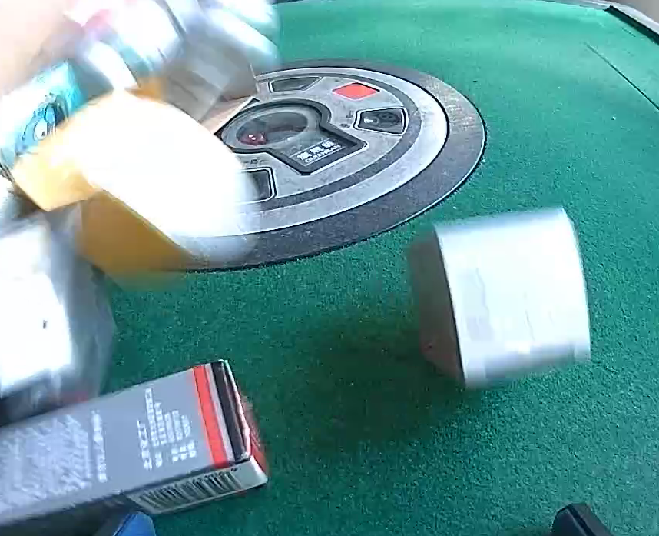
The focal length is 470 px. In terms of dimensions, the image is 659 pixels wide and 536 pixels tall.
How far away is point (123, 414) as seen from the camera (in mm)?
106

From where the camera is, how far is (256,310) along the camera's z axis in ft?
0.546

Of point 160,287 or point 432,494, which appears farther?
point 160,287

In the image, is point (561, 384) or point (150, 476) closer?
point (150, 476)

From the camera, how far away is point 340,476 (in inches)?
4.65

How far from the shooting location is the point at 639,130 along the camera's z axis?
0.805 feet

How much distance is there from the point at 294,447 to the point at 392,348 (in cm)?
4.4

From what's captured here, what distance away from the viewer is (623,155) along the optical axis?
0.728 ft

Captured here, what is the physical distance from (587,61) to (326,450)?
1.246 ft

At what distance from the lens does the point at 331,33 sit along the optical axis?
15.99 inches

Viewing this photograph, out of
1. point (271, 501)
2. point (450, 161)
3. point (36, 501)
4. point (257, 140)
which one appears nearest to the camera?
point (36, 501)

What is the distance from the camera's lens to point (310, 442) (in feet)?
0.416

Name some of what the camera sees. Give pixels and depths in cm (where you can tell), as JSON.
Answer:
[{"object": "green worktop", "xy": [435, 504], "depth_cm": 10.9}, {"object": "silver box", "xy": [501, 296], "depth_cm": 10.5}, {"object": "yellow box", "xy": [128, 188]}, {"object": "grey box", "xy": [97, 457], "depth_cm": 10.0}, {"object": "round central panel", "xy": [359, 158], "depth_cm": 23.1}]

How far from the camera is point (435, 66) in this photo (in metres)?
0.319

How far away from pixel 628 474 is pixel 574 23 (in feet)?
1.672

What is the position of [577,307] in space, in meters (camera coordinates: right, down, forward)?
(0.061, 0.008, 0.105)

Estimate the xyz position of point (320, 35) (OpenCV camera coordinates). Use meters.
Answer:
(-0.010, -0.218, 0.403)

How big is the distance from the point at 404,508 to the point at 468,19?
1.520 ft
